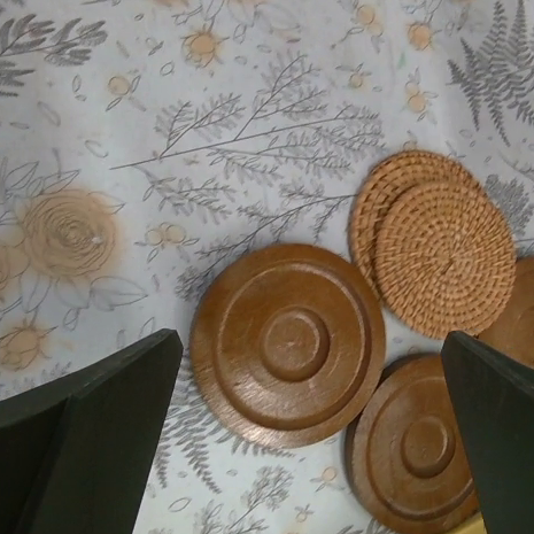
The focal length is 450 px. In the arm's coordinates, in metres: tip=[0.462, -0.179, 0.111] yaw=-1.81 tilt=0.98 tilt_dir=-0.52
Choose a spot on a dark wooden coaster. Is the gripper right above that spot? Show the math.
Dark wooden coaster: at (288, 330)
Spot straight below the gripper: (247, 324)
Gap right in the image: about 0.023 m
Gap up in the image: about -0.004 m
Image right, in the arm's axes = (cos(yaw), sin(yaw)) = (cos(-1.81), sin(-1.81)) = (-0.237, -0.972)
Image up, in the arm's axes = (-sin(yaw), cos(yaw)) = (0.972, -0.237)
Move = gap right * image right + gap up * image up = 0.023 * (-0.237, -0.972) + (-0.004) * (0.972, -0.237) = (-0.009, -0.021) m
Goal = tip + move = (0.462, -0.179) + (-0.009, -0.021) = (0.453, -0.200) m
Distance to move = sqrt((-0.009)^2 + (-0.021)^2) = 0.023 m
Lined up (within 0.02 m)? 0.023 >= 0.02, so no
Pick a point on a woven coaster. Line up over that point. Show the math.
Woven coaster: at (445, 264)
Spot straight below the gripper: (247, 324)
Gap right in the image: about 0.119 m
Gap up in the image: about 0.034 m
Image right, in the arm's axes = (cos(yaw), sin(yaw)) = (cos(-1.81), sin(-1.81)) = (-0.237, -0.972)
Image up, in the arm's axes = (-sin(yaw), cos(yaw)) = (0.972, -0.237)
Move = gap right * image right + gap up * image up = 0.119 * (-0.237, -0.972) + 0.034 * (0.972, -0.237) = (0.005, -0.124) m
Goal = tip + move = (0.462, -0.179) + (0.005, -0.124) = (0.467, -0.303) m
Distance to move = sqrt(0.005^2 + (-0.124)^2) = 0.124 m
Lined up before the move (within 0.02 m)? 0.124 >= 0.02, so no
